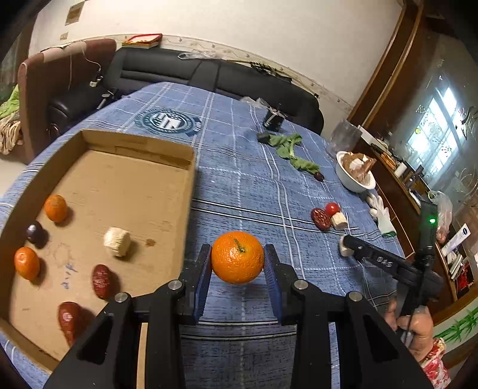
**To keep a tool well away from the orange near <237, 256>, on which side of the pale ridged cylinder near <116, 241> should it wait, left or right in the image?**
left

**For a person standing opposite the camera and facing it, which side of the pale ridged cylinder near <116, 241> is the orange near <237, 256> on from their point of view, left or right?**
left

